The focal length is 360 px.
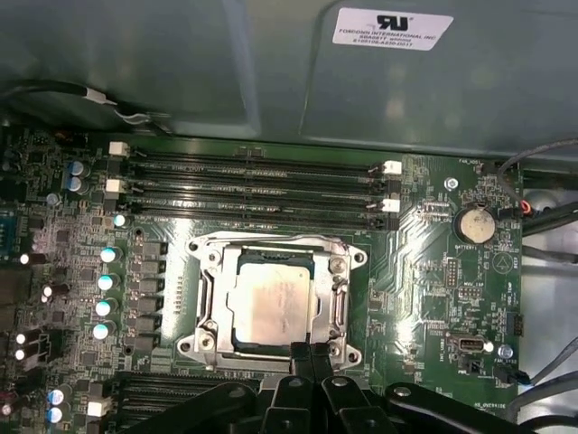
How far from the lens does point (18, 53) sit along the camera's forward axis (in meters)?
0.130

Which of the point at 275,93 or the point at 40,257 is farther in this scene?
the point at 40,257

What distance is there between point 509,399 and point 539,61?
183mm

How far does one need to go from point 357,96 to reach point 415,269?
10.9 centimetres

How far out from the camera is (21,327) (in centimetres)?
19.7

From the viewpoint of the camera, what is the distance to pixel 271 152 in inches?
8.14

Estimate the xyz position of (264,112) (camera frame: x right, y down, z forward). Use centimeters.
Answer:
(-1.1, -5.1, 16.8)

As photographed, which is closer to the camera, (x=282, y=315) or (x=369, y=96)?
(x=369, y=96)

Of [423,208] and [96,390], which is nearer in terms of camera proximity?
[96,390]

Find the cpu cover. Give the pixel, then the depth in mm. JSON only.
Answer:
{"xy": [342, 303], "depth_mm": 197}

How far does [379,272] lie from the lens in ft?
0.671

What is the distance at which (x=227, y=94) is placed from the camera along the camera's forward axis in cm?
15.5

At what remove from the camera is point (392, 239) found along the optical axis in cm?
20.6

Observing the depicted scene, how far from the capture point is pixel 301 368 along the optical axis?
131mm

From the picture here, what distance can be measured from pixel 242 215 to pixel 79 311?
106 millimetres

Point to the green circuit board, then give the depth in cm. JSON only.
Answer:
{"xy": [433, 227], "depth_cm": 20.7}

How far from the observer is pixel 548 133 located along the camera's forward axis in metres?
0.170

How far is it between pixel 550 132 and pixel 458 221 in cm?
6.2

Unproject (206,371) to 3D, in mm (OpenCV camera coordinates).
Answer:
(-45, 83, 198)
